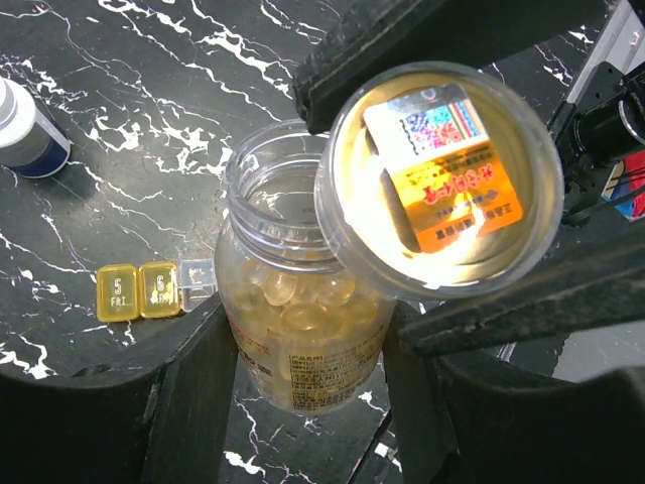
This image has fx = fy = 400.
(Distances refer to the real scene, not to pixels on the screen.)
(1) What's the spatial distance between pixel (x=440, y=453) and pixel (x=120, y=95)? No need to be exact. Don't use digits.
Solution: Three hundred sixty-eight millimetres
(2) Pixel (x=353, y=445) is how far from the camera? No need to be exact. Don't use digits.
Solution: Three hundred twenty-eight millimetres
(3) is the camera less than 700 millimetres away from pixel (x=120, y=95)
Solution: Yes
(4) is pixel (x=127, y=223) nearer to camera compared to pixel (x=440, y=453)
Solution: No
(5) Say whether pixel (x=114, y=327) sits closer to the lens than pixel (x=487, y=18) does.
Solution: No
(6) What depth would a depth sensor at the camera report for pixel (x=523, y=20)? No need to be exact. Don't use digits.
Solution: Seventy-one millimetres
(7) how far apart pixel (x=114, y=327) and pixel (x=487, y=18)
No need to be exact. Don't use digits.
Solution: Three hundred twenty-two millimetres
